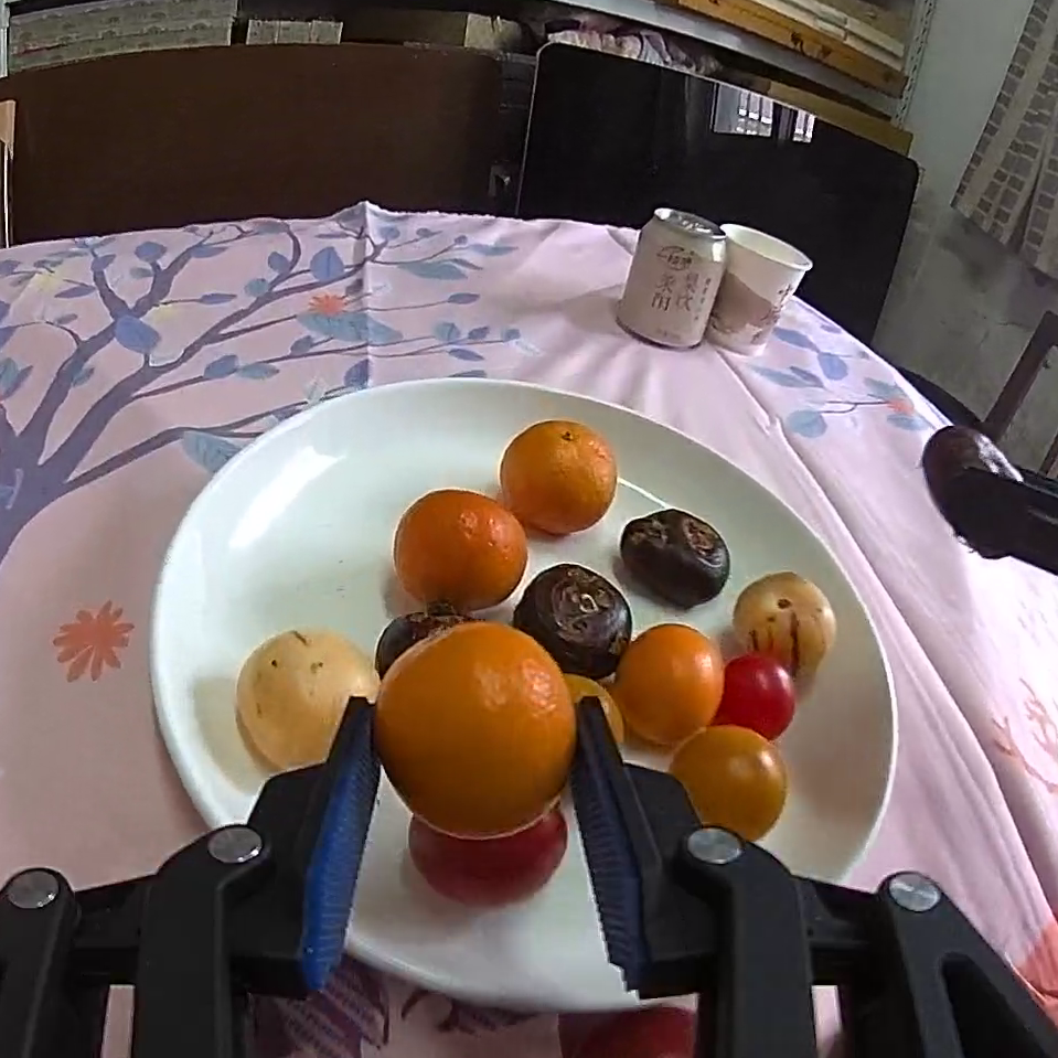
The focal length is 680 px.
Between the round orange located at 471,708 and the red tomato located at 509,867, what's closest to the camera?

round orange

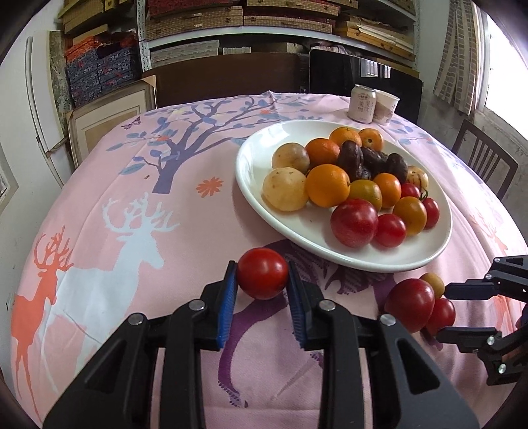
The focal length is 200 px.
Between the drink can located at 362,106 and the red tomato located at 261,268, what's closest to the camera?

red tomato

